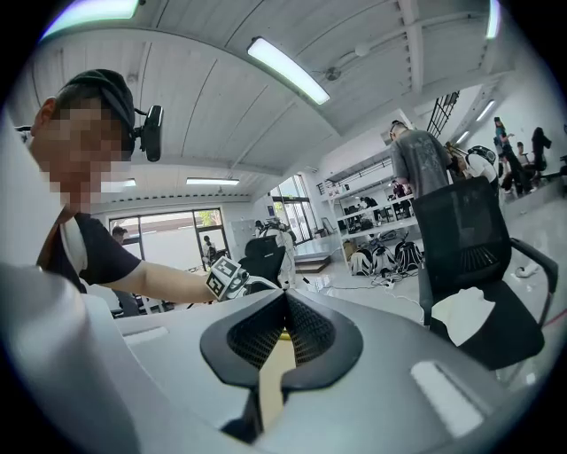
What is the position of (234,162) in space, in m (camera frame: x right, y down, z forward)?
(-1.168, -1.411, 2.789)

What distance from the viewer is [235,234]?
398.5 cm

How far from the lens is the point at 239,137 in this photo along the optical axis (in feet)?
6.938

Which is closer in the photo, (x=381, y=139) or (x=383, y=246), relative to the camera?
(x=383, y=246)

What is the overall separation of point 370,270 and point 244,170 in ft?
10.506

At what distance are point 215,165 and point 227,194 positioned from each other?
1977mm

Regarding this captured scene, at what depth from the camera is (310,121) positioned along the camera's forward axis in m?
2.111

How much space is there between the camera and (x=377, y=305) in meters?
1.112

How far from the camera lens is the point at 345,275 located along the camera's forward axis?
86.07 inches

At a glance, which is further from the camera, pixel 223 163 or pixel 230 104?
pixel 223 163

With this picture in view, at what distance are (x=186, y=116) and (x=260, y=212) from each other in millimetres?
4003

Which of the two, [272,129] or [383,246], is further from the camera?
[272,129]

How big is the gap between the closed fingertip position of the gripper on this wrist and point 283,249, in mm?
1231

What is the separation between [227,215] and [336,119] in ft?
13.536

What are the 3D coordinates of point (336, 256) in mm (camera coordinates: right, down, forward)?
(1330, 847, 3317)

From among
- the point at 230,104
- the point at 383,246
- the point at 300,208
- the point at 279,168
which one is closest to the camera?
the point at 230,104

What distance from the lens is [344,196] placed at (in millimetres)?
2513

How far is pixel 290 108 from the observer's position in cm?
174.7

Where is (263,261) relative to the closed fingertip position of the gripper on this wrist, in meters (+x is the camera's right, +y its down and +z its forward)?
(-0.187, 0.274, 1.046)

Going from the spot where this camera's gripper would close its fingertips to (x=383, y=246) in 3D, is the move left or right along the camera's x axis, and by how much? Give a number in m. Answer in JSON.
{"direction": "right", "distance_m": 1.486}

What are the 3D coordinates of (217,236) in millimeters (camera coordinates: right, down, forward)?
(-2306, 406, 4239)

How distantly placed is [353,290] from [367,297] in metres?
0.295

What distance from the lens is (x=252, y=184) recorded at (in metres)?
4.246

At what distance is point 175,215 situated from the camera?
3454 mm

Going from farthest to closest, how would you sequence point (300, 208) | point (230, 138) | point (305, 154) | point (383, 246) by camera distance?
point (300, 208)
point (305, 154)
point (230, 138)
point (383, 246)

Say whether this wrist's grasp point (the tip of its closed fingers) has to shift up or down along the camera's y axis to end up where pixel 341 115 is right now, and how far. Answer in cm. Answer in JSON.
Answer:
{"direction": "up", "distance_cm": 216.6}

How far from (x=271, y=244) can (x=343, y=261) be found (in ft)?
8.100
